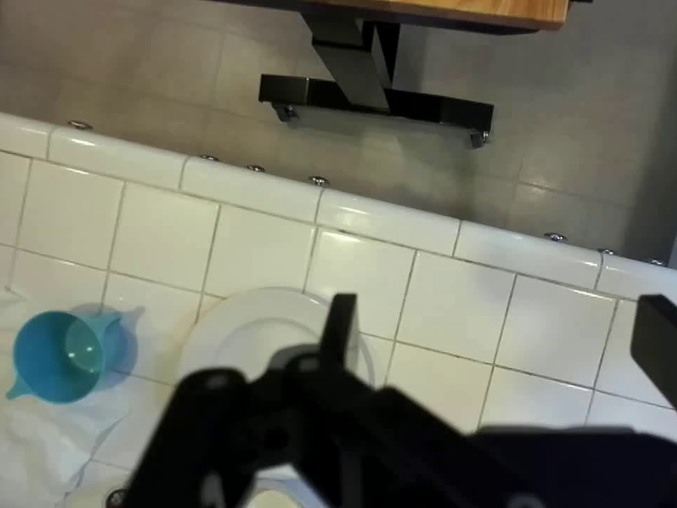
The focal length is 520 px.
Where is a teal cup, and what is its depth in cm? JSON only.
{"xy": [54, 353], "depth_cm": 56.9}
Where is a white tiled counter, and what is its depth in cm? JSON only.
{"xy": [166, 233], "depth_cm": 57.9}
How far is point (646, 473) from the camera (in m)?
0.086
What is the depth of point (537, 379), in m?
0.569
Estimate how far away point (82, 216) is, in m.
0.583
